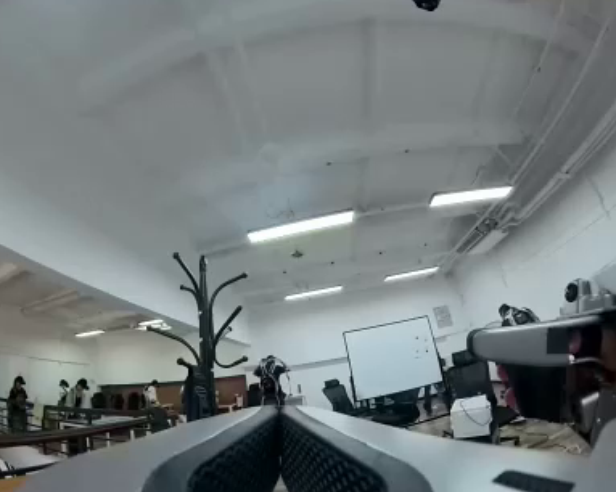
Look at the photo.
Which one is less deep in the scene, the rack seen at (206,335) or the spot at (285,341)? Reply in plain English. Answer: It looks like the rack seen at (206,335) is nearer.
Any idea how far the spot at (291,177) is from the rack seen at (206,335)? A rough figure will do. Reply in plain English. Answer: The distance is about 2.7 m.
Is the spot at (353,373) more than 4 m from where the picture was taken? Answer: Nope.
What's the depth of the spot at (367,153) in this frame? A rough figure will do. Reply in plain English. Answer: Looks like 3.1 m.
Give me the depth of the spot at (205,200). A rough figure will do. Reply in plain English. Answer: I'd estimate 3.1 m.
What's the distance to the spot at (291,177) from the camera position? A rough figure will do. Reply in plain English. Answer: Depth: 3.1 m.
